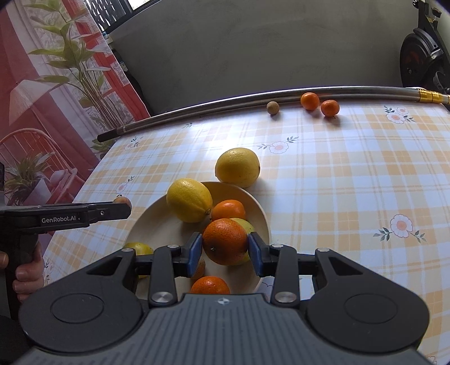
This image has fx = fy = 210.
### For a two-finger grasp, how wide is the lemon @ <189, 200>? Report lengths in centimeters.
It measures about 6.0 cm.

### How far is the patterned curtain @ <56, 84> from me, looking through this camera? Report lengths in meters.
It's 0.600 m away.

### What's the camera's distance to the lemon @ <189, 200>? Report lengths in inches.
It's 9.6 in away.

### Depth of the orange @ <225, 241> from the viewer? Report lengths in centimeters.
About 13.2 cm.

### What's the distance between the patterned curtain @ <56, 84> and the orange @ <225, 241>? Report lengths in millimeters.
Close to 969 mm.

